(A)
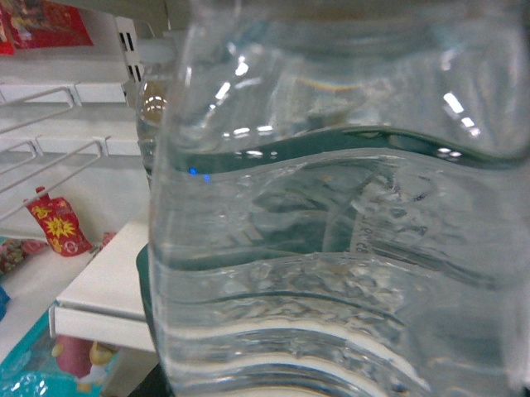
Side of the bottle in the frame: left.
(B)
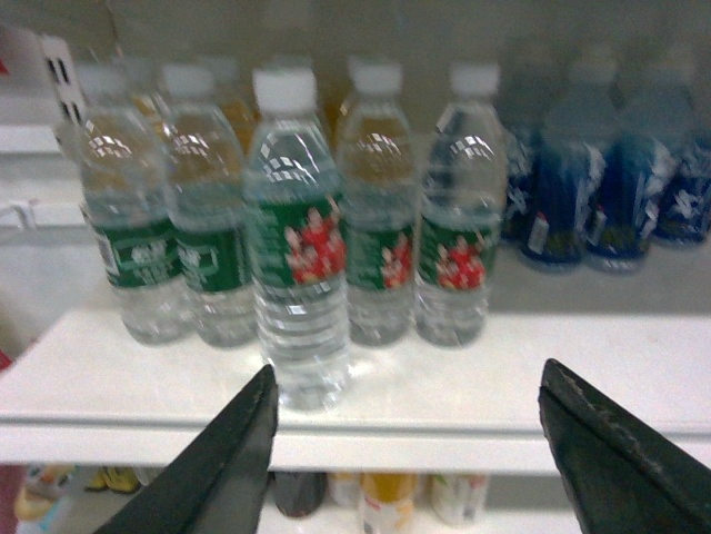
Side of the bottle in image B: right.
